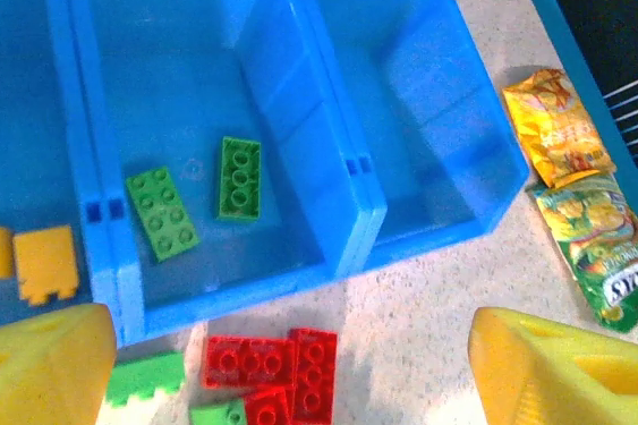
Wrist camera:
1. To stop the green lego at column 154, row 196 from being pushed sideways into the yellow brick at column 43, row 253, which side of the green lego at column 154, row 196 should a stopper go on, right or left, as the camera sees it? Answer in JSON.
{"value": "left"}
2. Assuming grippers parked at each side edge of the image and the closer one picks things up, will the left gripper pick up the yellow brick at column 43, row 253? Answer in JSON.
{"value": "yes"}
3. Seen from the wrist camera, if a straight sideways move brings the gripper against the green lego at column 154, row 196, which side of the green lego at column 154, row 196, left or right, stays untouched? Answer in JSON.
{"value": "left"}
4. Taking image rows numbered from the bottom, is the row of the green lego at column 154, row 196 minus the row of the red lego at column 315, row 345 negative or positive? Answer in JSON.
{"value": "positive"}
